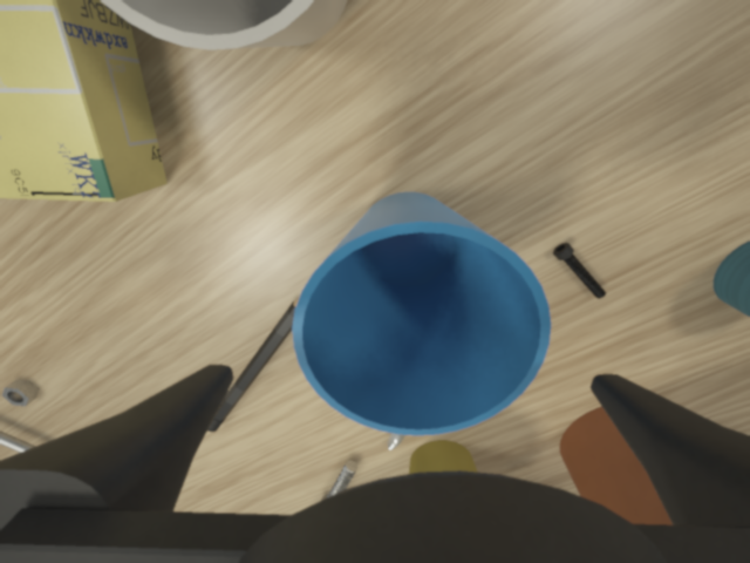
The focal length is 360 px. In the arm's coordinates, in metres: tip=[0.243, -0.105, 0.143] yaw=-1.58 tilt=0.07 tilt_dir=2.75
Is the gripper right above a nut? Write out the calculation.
Nut: at (20, 393)
Spot straight below the gripper: (401, 247)
Error right in the picture ≈ -0.254 m
Error up in the picture ≈ -0.113 m
Picture right, in the arm's axes = (cos(yaw), sin(yaw)) = (cos(-1.58), sin(-1.58)) = (-0.009, -1.000)
Picture up, in the arm's axes = (-sin(yaw), cos(yaw)) = (1.000, -0.009)
Move = error right × picture right + error up × picture up = -0.254 × (-0.009, -1.000) + (-0.113) × (1.000, -0.009) = (-0.111, 0.255) m
Goal = tip + move = (0.243, -0.105) + (-0.111, 0.255) = (0.132, 0.150) m
Distance to move = √((-0.111)² + 0.255²) = 0.278 m
Lined up (within 0.02 m)? 0.278 ≥ 0.02, so no
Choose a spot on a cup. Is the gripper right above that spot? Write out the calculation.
Cup: at (421, 321)
Spot straight below the gripper: (401, 247)
Error right in the picture ≈ 0.009 m
Error up in the picture ≈ -0.027 m
Picture right, in the arm's axes = (cos(yaw), sin(yaw)) = (cos(-1.58), sin(-1.58)) = (-0.009, -1.000)
Picture up, in the arm's axes = (-sin(yaw), cos(yaw)) = (1.000, -0.009)
Move = error right × picture right + error up × picture up = 0.009 × (-0.009, -1.000) + (-0.027) × (1.000, -0.009) = (-0.027, -0.009) m
Goal = tip + move = (0.243, -0.105) + (-0.027, -0.009) = (0.216, -0.114) m
Distance to move = √((-0.027)² + (-0.009)²) = 0.028 m
Lined up (within 0.02 m)? 0.028 ≥ 0.02, so no
